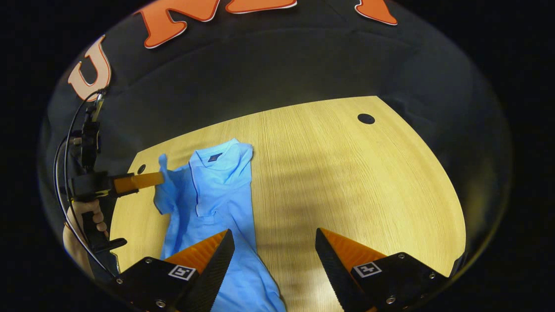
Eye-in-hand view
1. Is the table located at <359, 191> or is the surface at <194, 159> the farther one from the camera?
The surface at <194, 159>
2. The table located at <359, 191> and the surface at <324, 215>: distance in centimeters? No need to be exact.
9 centimetres
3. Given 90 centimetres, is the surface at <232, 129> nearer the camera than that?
Yes
